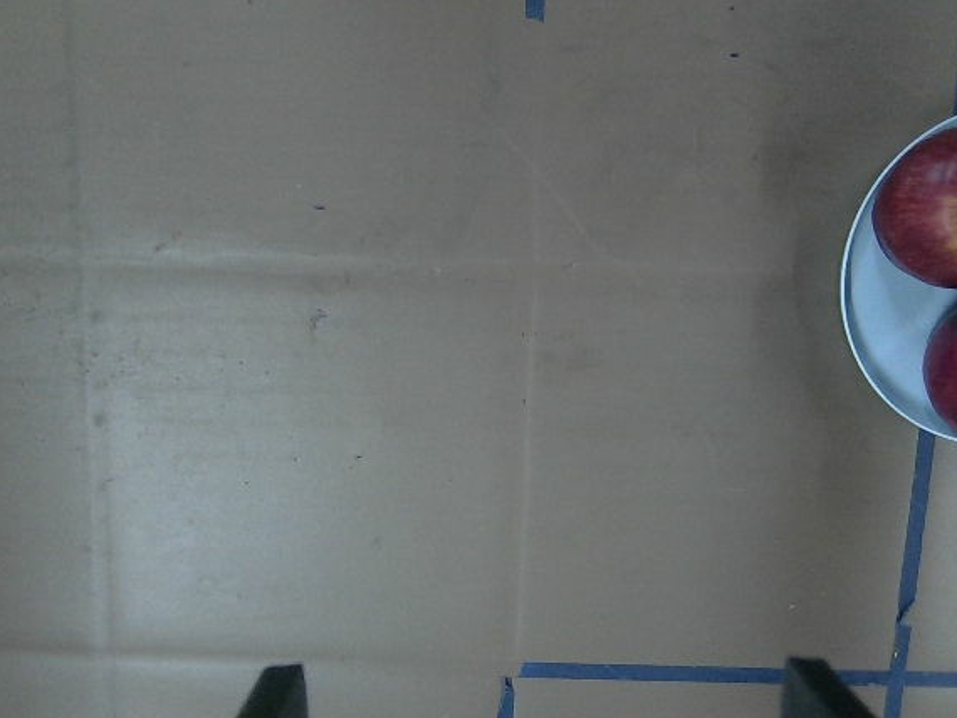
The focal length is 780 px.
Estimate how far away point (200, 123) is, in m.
0.418
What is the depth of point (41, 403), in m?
0.439
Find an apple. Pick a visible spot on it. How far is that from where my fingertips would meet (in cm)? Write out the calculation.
Where the fingertips would meet: at (539, 682), depth ≈ 16.0 cm
Apple: at (946, 197), depth ≈ 35.8 cm
Forward = object depth - fingertip depth = 35.8 - 16.0 = 19.8 cm
Right of the fingertips ≈ 20.2 cm
Down from the fingertips ≈ -15.2 cm
Total distance = sqrt(forward^2 + right^2 + down^2) = sqrt(19.8^2 + 20.2^2 + (-15.2)^2) = 32.1 cm
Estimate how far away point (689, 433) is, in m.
0.445
